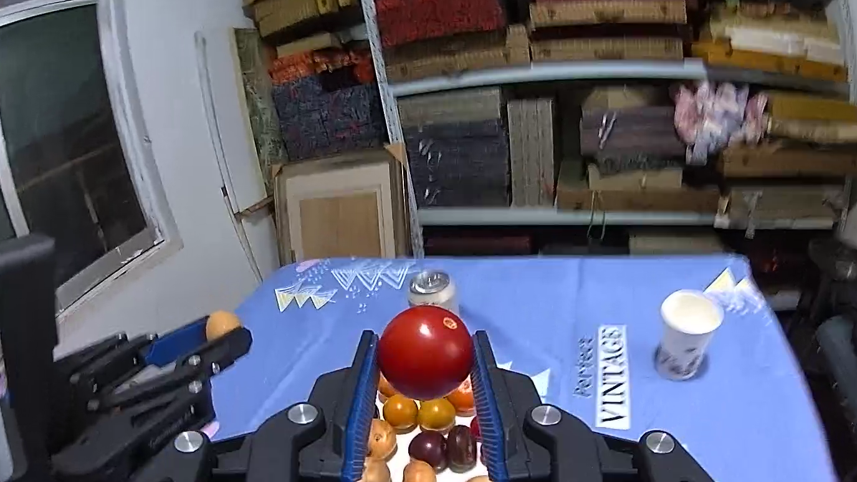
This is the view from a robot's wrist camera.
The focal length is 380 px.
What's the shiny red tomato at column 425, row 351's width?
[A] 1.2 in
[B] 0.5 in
A
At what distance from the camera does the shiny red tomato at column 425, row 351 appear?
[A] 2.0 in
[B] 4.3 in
B
